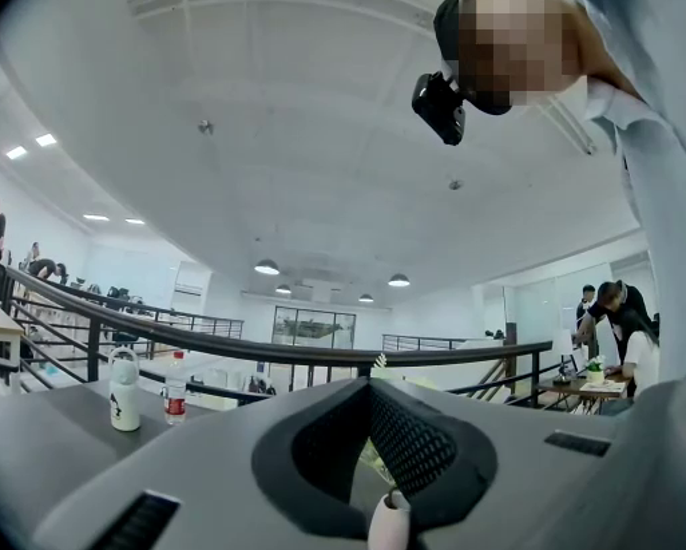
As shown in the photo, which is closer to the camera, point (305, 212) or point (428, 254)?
point (305, 212)

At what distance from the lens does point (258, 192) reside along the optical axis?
12.676 feet

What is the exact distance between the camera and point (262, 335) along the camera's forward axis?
6.392 meters

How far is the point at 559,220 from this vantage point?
6.702ft

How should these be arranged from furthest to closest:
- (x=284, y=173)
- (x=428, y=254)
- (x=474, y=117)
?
(x=428, y=254) → (x=284, y=173) → (x=474, y=117)

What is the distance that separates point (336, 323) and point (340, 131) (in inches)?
208.42

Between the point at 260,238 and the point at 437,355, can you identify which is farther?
the point at 260,238

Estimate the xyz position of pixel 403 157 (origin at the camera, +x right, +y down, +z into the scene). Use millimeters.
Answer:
(866, -1803, 2710)

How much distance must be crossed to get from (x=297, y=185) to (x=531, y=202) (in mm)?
4287

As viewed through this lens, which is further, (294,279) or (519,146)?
(294,279)

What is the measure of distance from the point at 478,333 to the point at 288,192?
506.7cm

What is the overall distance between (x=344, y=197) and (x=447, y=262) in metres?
2.842

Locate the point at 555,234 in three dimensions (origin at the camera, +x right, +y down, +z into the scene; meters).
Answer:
(3.322, -0.665, 2.117)

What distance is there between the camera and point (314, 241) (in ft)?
18.132

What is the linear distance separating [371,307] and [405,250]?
7.456ft

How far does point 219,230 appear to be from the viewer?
4.341 meters

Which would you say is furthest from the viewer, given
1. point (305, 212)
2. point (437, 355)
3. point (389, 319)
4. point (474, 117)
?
point (389, 319)

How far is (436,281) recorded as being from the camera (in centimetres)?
474.2

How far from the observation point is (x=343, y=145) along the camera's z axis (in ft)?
8.838

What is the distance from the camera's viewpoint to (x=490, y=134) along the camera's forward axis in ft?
6.351

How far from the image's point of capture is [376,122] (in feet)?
7.401

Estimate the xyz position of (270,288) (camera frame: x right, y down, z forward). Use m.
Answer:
(-2.467, 0.450, 6.818)

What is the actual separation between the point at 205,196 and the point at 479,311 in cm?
624.8
